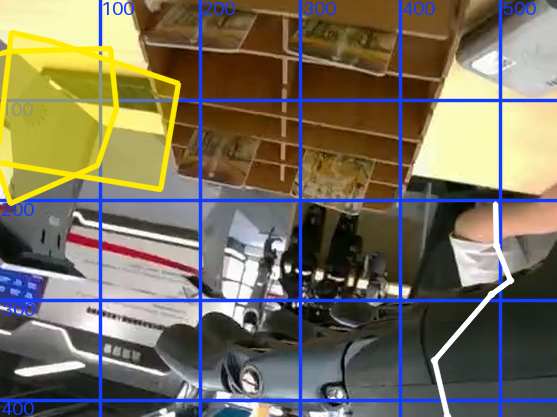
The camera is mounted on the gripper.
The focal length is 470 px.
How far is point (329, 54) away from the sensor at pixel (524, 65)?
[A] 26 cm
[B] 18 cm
[B]
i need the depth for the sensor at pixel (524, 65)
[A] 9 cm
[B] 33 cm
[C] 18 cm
[B]
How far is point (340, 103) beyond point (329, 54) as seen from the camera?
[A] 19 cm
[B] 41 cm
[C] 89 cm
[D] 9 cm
[D]
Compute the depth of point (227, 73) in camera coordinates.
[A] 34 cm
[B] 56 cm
[A]
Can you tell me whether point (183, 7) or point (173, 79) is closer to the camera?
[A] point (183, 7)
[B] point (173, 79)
[A]
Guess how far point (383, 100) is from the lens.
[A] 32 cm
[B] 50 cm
[A]
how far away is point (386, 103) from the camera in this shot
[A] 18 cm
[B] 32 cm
[B]
